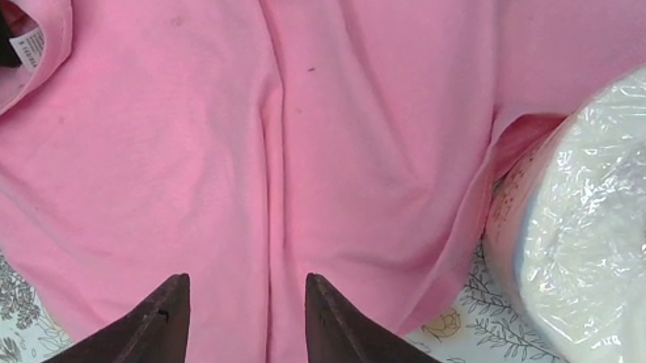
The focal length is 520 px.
After a vertical cut through the gripper's center, which piece, right or left, should I keep to get rid of the small white label located at (30,43)?
=> right
To bring the plastic-wrapped white roll located at (578,229) to the middle of the view, should the image content be dragged right or left?
=> left
Would shifting the gripper slightly leftward, as seen by the camera, bring it nearer to the small white label located at (30,43)?
=> yes
If the robot must leave behind whichever item appears nearer the top of the photo, which of the small white label located at (30,43) or the plastic-wrapped white roll located at (578,229) does it take?
=> the plastic-wrapped white roll
Sweeping a ruler's edge bottom-to-top across the picture, which object does it meet first, the small white label located at (30,43) or the plastic-wrapped white roll located at (578,229)?
=> the plastic-wrapped white roll
If every pixel's y were replaced by height minus y, which side would the plastic-wrapped white roll located at (578,229) land on, right or left?
=> right
